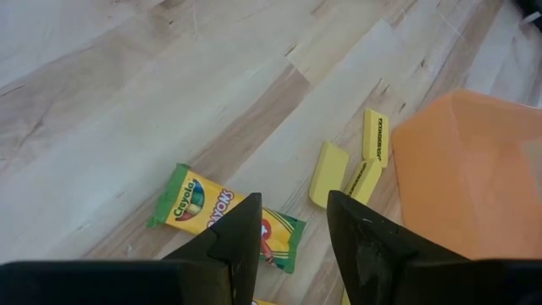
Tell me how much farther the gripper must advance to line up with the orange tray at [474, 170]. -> approximately 18.9 cm
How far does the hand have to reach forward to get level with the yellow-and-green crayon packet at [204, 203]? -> approximately 5.1 cm
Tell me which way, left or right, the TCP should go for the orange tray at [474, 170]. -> right
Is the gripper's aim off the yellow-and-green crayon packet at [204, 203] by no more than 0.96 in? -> nope
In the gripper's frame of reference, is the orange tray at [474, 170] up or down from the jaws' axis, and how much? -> 6.7 cm down
